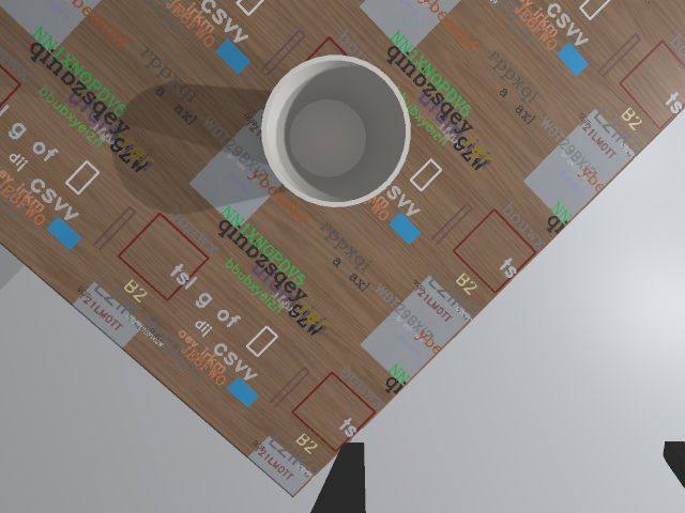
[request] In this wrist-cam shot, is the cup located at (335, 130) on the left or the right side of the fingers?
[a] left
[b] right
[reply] [a]
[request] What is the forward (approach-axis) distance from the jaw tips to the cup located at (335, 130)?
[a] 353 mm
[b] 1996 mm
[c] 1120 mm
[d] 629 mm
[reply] [a]
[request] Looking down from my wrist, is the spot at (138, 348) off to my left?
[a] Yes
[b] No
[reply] [a]
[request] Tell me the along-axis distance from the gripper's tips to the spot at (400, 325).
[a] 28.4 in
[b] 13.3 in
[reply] [b]
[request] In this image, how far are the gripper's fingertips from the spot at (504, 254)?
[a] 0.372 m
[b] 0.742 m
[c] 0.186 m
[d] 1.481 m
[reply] [a]
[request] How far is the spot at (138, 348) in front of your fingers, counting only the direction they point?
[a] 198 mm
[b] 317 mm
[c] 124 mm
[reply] [b]
